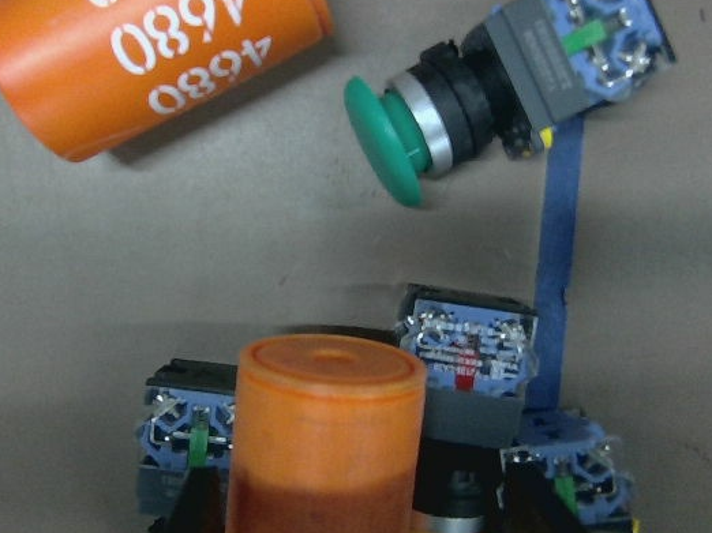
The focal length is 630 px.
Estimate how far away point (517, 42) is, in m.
0.158
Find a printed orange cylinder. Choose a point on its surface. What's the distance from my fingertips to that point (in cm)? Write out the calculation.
Where the fingertips would meet: at (358, 492), depth ≈ 16.0 cm
Printed orange cylinder: at (328, 405), depth ≈ 13.3 cm
Forward = object depth − fingertip depth = 13.3 − 16.0 = -2.7 cm
Right of the fingertips ≈ -0.9 cm
Down from the fingertips ≈ -2.8 cm
Distance = √(forward² + right² + down²) = √((-2.7)² + (-0.9)² + (-2.8)²) = 4.0 cm
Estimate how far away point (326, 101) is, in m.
0.193
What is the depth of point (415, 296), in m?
0.175
